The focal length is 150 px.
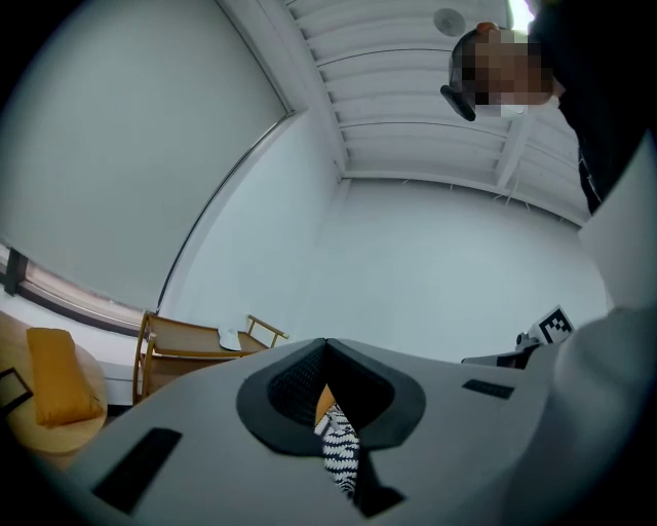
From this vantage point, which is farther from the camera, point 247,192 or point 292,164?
point 292,164

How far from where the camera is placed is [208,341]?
594 millimetres

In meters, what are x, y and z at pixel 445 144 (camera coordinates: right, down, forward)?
(1.258, -1.253, 1.142)

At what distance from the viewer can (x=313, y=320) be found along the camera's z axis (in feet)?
4.564

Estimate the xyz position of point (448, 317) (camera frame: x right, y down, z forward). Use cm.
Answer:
(100.8, 45.2, 103.7)

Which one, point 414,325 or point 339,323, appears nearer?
point 414,325

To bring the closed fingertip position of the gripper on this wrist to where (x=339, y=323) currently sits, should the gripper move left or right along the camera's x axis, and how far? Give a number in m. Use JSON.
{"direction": "right", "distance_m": 0.114}

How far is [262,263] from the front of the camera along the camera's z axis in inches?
42.42

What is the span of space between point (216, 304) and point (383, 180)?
7.102ft

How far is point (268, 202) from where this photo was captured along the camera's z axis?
1015 millimetres

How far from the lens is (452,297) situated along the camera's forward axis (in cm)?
108.1

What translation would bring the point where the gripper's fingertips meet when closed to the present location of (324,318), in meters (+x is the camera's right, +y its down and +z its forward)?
(-0.014, 0.459, 1.256)

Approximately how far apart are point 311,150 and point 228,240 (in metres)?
1.146

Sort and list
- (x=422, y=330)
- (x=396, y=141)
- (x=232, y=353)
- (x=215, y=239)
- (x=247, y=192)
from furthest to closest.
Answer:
1. (x=396, y=141)
2. (x=422, y=330)
3. (x=247, y=192)
4. (x=215, y=239)
5. (x=232, y=353)

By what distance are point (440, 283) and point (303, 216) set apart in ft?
4.532

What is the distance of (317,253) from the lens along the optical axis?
1655 mm

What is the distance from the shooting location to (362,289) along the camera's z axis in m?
1.369

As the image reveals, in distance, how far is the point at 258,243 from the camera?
1.015 metres

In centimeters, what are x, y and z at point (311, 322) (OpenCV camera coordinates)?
(-13.1, 55.4, 139.1)

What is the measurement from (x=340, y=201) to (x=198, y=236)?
1541 millimetres

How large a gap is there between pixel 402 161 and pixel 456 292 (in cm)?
156.4

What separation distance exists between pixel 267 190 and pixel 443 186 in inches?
76.16

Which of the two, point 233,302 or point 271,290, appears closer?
point 233,302

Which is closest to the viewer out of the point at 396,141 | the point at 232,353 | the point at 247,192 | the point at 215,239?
the point at 232,353

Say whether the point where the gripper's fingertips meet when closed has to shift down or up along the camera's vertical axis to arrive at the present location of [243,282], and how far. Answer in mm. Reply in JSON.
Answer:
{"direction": "down", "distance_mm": 73}

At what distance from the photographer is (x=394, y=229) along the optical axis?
58.53 inches

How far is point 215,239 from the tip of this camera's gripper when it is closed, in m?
0.890
